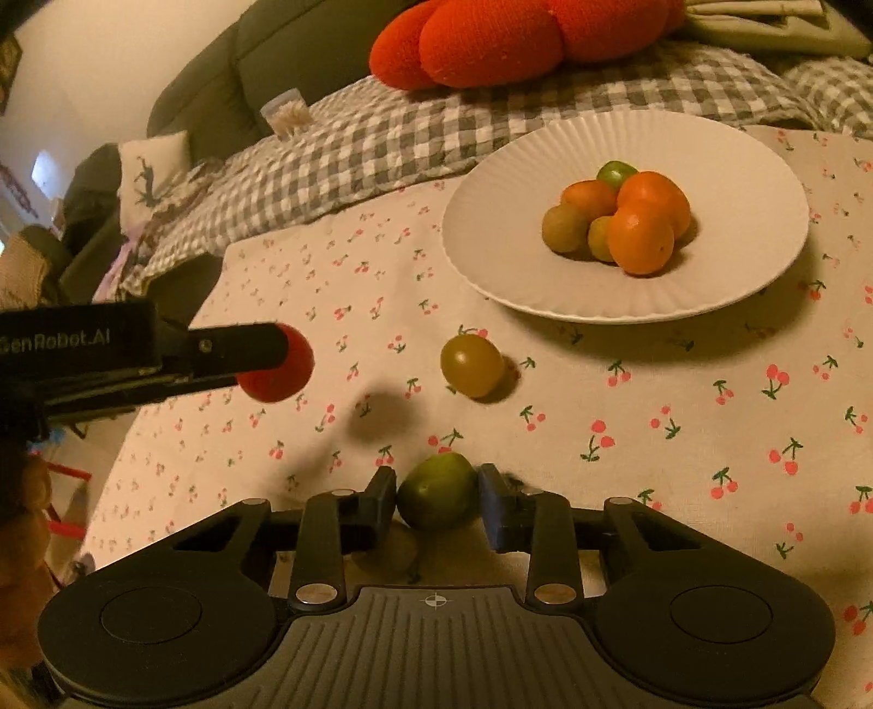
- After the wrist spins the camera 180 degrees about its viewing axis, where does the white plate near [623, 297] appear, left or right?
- Left
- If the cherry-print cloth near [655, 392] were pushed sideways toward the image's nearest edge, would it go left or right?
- Right
